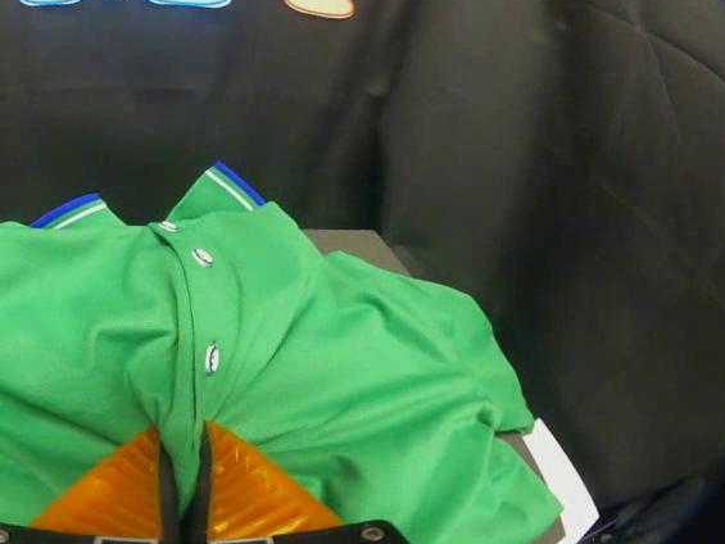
<question>Checking: how far is the point at (417, 119) from my camera right now, in centimetres? Answer in a sentence.</question>
<answer>By my estimate, the point at (417, 119) is 81.8 centimetres from the camera.</answer>
<question>Going by depth from the camera, is the point at (141, 19) the nearer one relative to the point at (168, 323)? (Y/N)</question>
<answer>N</answer>
<question>What's the straight distance from the point at (352, 42) over to the point at (168, 323), in centimetres? Answer in a sentence.</question>
<answer>As the crow flies, the point at (352, 42) to the point at (168, 323) is 79.8 centimetres.</answer>
<question>What is the distance between the camera and the point at (345, 90), in centimetres? Answer in a sentence.</question>
<answer>Along the camera's viewing axis, the point at (345, 90) is 79.8 centimetres out.</answer>
